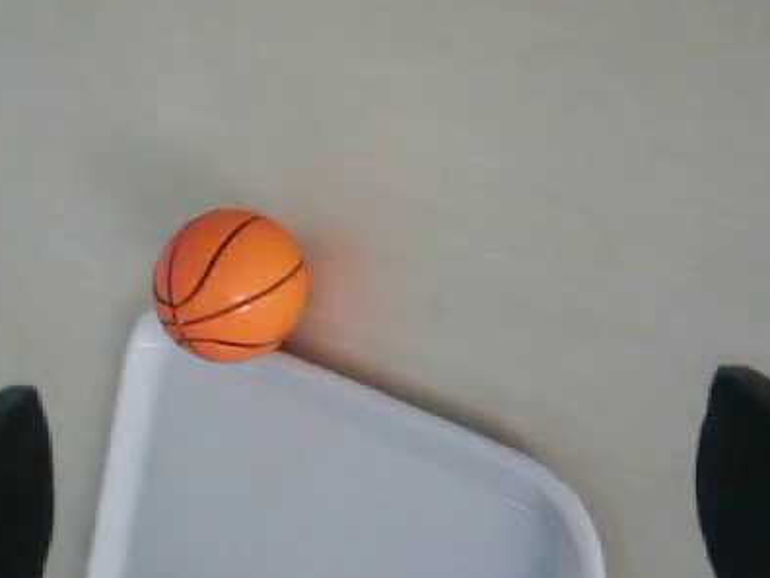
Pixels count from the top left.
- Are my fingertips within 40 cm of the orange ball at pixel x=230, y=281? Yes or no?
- Yes
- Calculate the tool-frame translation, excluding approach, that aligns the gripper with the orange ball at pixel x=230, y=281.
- 4.6 cm left, then 7.1 cm down
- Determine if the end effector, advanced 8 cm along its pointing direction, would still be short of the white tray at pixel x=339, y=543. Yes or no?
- Yes
